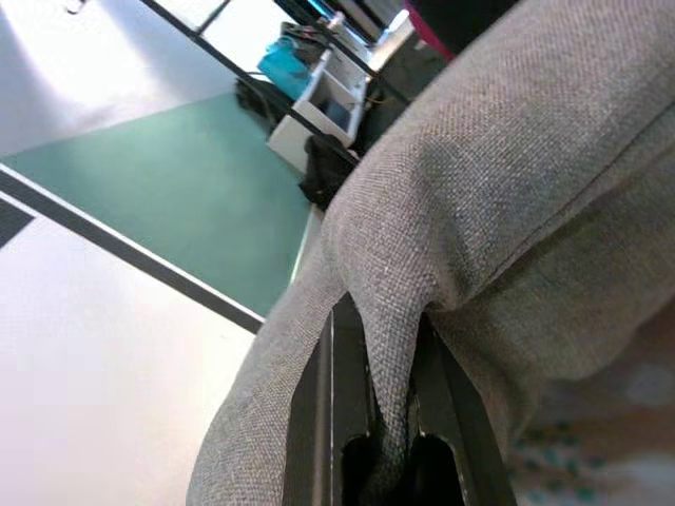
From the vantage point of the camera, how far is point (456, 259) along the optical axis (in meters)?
0.083

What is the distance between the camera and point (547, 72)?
0.088m

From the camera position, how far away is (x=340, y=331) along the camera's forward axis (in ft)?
0.260

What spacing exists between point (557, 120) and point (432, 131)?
2.4 centimetres

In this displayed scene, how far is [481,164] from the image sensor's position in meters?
0.083

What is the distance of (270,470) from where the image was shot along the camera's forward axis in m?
0.091

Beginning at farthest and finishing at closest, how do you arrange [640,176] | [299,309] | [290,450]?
[299,309] → [640,176] → [290,450]

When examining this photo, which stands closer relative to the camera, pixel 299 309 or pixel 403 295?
pixel 403 295

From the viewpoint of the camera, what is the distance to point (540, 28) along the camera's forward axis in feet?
0.311

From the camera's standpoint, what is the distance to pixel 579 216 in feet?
0.319

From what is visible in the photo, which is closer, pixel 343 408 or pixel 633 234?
pixel 343 408

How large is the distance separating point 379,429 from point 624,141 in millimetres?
71

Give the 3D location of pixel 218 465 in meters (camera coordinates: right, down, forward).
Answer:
(-0.029, 0.054, 0.106)

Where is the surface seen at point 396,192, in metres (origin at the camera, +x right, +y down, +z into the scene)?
(0.012, -0.011, 0.085)

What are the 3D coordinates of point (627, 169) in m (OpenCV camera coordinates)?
(0.059, -0.016, 0.086)

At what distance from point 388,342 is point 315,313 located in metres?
0.047

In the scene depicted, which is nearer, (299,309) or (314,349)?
(314,349)

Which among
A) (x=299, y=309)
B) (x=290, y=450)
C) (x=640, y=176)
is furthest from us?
(x=299, y=309)

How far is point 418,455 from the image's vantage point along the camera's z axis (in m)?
0.065

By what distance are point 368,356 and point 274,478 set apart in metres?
0.037

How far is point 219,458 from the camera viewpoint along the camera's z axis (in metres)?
0.107
